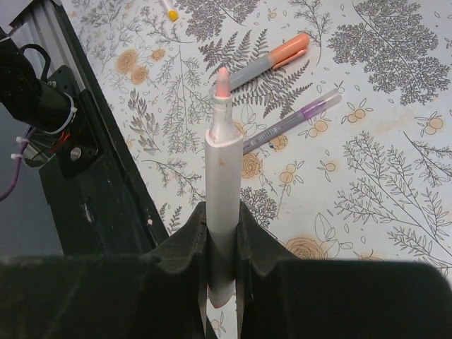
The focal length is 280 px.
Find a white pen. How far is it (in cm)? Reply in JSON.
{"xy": [223, 138], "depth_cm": 8.2}
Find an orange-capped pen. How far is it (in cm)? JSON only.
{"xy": [294, 49], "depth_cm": 28.5}
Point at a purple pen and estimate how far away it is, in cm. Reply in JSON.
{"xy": [332, 98], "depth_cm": 26.8}
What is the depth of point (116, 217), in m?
0.340
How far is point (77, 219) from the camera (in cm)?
36.1
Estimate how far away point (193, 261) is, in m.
0.072
